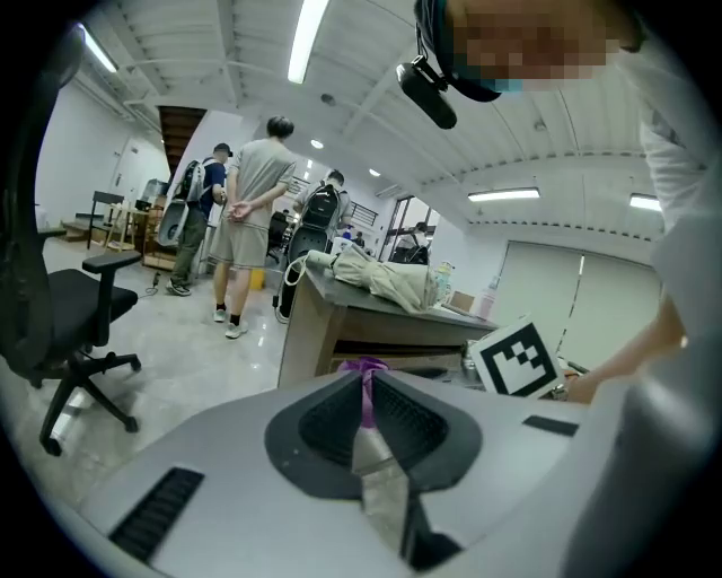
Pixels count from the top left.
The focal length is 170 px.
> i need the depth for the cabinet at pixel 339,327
I'd say 8.8 inches.
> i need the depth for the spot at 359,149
I'd say 97.0 inches.
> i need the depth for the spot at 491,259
I'd say 139.8 inches.
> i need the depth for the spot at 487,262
I'd say 142.4 inches.
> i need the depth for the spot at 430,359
I'd say 13.6 inches.
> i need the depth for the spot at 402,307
I'd say 10.6 inches.
